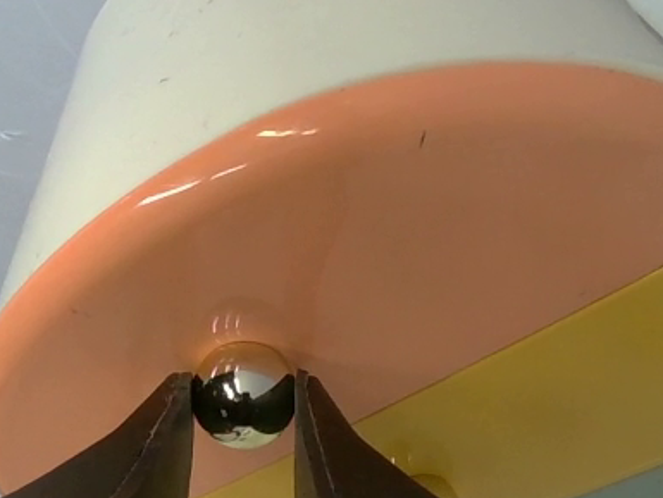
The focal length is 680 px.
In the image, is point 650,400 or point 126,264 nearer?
point 126,264

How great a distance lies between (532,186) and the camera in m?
0.125

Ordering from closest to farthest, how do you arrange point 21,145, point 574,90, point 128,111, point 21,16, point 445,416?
point 574,90, point 128,111, point 445,416, point 21,16, point 21,145

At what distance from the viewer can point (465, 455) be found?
0.581ft

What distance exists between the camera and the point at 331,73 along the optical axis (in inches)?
4.57

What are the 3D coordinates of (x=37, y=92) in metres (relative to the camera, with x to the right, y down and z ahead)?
(-0.200, -0.106, 0.453)

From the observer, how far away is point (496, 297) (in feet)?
0.462

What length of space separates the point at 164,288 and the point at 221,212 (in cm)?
2.1

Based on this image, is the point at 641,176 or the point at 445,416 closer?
the point at 641,176

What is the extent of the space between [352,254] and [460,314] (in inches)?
1.17

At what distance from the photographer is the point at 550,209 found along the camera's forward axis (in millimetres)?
128

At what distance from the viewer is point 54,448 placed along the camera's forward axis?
0.520 feet

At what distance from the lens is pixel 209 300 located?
0.132 metres

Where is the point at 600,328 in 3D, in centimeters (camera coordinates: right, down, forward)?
(5.8, 1.7, 15.0)

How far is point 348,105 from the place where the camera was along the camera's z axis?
11.2cm

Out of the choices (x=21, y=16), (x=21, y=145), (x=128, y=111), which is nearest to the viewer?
(x=128, y=111)

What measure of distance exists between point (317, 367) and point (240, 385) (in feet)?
0.070

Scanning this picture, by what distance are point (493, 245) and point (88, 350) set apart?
0.085 meters

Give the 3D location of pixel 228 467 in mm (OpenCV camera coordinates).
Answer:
(-28, 59, 175)

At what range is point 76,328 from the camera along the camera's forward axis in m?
0.133

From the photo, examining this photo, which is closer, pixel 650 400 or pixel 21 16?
pixel 650 400

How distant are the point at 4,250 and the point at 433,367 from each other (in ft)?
1.508

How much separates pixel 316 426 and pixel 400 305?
1.53 inches
